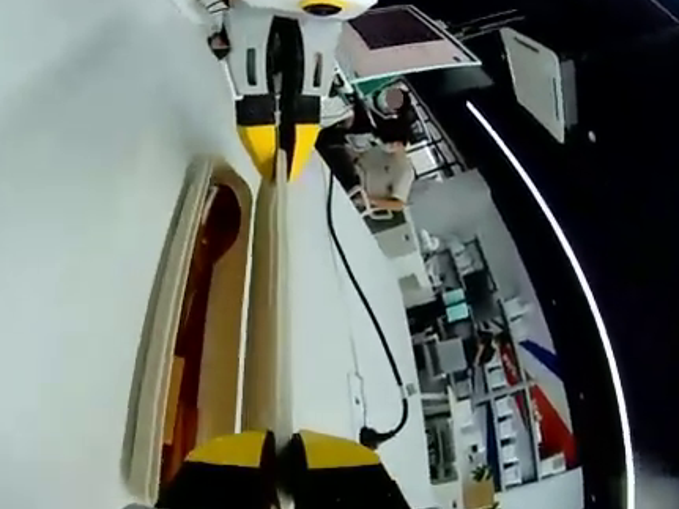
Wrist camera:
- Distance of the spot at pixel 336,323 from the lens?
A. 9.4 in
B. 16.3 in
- B.
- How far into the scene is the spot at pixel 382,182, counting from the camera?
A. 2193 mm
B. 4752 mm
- A.
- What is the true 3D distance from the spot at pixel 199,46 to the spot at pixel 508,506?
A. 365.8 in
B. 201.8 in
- B.
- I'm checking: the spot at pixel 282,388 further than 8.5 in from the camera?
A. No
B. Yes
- A.
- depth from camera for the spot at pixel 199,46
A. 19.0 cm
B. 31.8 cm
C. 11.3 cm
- B.
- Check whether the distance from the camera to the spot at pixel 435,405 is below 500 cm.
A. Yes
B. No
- A.
